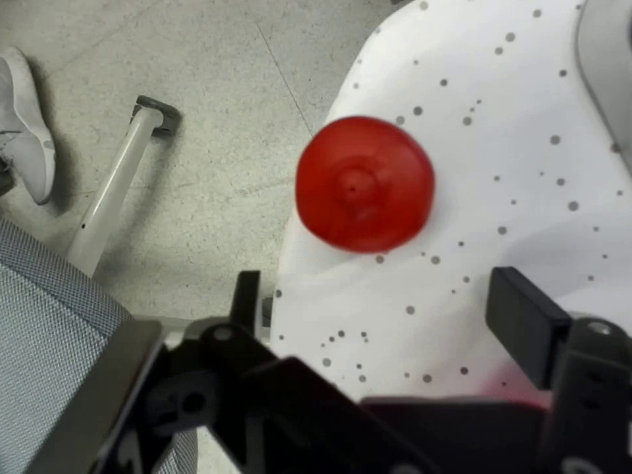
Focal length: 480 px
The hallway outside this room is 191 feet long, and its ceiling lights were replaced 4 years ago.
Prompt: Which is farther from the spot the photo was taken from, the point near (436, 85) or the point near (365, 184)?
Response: point near (436, 85)

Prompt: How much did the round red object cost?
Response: Can't tell from the photo.

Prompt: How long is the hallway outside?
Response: 191 feet

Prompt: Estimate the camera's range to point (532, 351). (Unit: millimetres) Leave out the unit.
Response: 139

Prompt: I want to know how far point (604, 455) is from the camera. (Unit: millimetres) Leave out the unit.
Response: 74

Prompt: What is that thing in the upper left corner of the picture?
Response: It is a light grey shoe, only partly in view.

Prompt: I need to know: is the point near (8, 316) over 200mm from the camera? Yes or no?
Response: Yes

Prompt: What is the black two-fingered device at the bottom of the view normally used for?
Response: It is a gripper, used for grasping and picking up objects.

